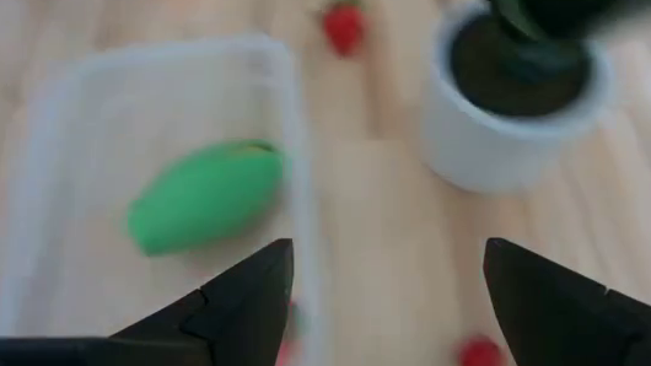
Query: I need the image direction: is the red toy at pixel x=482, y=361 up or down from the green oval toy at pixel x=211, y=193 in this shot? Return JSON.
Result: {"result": "down"}
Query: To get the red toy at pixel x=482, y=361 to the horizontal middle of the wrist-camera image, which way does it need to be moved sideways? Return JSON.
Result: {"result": "left"}
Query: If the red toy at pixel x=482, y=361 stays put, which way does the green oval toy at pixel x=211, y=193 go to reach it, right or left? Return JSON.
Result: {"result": "right"}
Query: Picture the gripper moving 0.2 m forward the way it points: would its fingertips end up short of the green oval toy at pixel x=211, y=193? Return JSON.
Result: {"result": false}
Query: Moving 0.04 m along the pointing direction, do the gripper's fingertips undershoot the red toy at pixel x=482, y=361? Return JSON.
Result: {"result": true}
